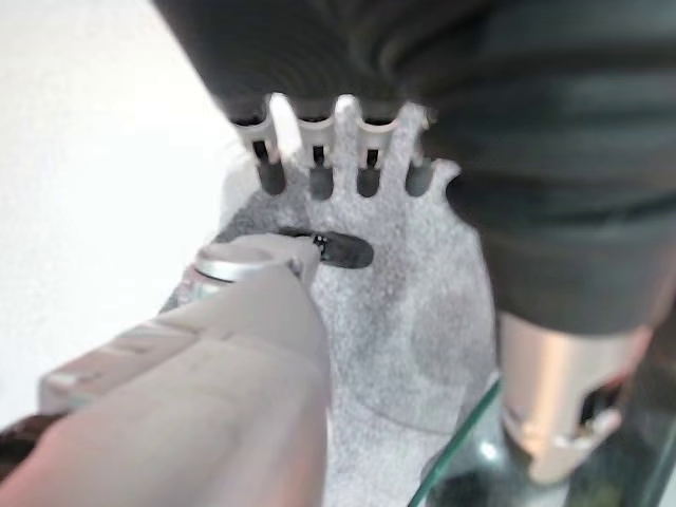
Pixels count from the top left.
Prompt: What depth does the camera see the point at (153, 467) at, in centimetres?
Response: 8.0 cm

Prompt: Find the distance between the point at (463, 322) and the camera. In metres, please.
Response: 0.698 m

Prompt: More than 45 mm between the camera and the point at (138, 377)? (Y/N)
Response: Y

